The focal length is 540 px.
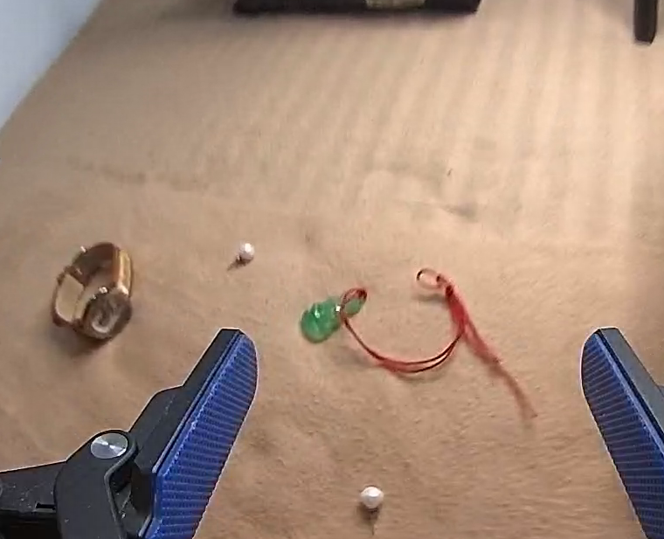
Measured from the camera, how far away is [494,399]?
0.205 m

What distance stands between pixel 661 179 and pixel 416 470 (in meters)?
0.177

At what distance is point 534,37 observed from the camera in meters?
0.302

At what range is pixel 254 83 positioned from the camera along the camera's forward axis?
1.213ft

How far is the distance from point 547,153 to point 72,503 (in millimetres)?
256

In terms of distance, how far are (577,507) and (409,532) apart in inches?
2.53

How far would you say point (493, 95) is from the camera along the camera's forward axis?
287 millimetres

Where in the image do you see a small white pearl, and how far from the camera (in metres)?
[372,498], 0.199 metres

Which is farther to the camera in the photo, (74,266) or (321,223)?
(74,266)

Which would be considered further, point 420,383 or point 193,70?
point 193,70

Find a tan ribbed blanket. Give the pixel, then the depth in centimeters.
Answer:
(343,103), 32.6 centimeters

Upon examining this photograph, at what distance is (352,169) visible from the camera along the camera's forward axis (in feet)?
0.967

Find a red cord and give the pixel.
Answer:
[459,316]

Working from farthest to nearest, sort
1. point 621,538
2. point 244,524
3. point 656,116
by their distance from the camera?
1. point 656,116
2. point 244,524
3. point 621,538

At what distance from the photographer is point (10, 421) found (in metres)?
0.294

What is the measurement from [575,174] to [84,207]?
328mm

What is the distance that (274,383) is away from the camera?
245 millimetres

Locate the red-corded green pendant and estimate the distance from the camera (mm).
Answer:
(326, 319), 251 mm

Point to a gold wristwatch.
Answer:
(94, 293)

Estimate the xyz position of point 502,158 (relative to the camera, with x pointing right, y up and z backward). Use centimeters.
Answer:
(8.7, 5.6, -26.2)

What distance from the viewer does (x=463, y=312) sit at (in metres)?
0.227

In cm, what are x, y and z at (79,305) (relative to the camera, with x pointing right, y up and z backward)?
(-15.9, -2.6, -31.1)
